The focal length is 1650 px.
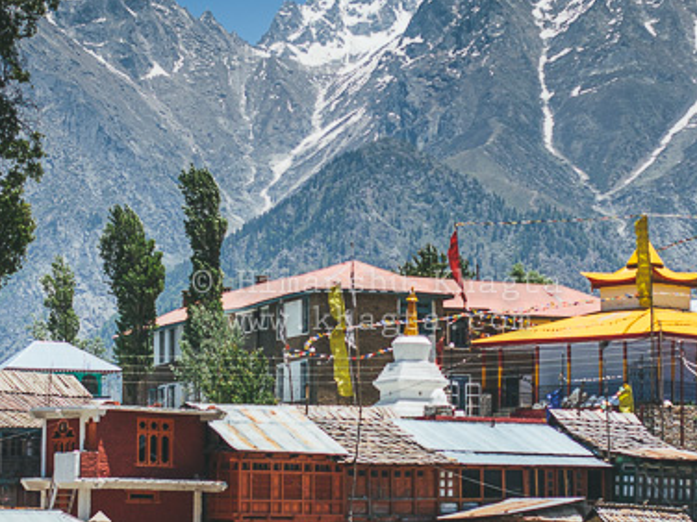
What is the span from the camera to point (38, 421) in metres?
66.1

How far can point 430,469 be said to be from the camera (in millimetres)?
61790

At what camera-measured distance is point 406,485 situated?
61.2 meters

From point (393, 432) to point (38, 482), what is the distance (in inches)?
544

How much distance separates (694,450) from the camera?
70.5 m

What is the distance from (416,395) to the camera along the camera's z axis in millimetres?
72321

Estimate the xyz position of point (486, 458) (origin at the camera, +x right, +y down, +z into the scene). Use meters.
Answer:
(5.36, 7.67, 63.91)

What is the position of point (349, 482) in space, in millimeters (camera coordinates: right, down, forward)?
(37, 8061, 59962)

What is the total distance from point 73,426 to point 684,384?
3129 centimetres

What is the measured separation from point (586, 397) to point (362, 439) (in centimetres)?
1843

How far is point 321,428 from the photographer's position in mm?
62000

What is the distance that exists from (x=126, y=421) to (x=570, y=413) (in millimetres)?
20926

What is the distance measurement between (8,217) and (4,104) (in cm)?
265

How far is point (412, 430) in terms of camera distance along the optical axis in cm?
6518

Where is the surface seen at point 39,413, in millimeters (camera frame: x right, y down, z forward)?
(-10869, 5397, 58358)

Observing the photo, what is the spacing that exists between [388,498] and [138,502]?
9.38 meters

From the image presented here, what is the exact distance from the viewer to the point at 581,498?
62.4 m

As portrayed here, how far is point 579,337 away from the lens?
77247 millimetres
